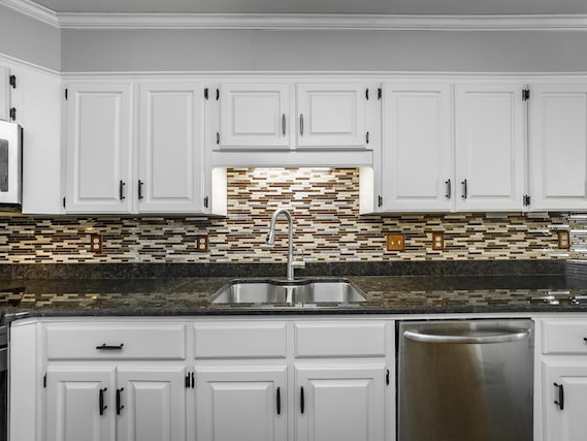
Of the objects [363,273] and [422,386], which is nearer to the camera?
[422,386]

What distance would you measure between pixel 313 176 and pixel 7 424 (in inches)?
74.0

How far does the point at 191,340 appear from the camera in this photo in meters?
1.59

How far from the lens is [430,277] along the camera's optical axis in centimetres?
238

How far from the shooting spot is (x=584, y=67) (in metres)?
2.19

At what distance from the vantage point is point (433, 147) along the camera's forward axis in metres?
2.11

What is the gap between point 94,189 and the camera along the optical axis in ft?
6.71

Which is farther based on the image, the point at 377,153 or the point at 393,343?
the point at 377,153

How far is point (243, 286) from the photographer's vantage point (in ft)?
7.37

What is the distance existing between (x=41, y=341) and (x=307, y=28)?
6.59 ft

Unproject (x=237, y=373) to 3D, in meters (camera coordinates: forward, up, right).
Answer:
(1.59, -0.63, -0.23)

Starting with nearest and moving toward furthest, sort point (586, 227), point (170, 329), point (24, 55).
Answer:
point (170, 329) < point (24, 55) < point (586, 227)

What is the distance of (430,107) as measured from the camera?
212cm

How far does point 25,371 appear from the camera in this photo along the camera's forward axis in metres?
1.54

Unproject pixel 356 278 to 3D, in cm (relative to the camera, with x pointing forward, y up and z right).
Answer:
(233, -35, 38)

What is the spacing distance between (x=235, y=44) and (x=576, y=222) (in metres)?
2.33

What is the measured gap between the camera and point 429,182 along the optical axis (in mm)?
2109

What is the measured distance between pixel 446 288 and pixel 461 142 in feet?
2.60

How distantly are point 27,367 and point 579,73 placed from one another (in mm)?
3075

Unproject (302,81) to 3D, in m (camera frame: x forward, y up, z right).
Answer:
(2.10, 0.76, 0.05)

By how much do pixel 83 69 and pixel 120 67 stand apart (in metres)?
0.21

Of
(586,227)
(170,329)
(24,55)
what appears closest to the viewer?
(170,329)

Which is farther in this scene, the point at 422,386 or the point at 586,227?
the point at 586,227
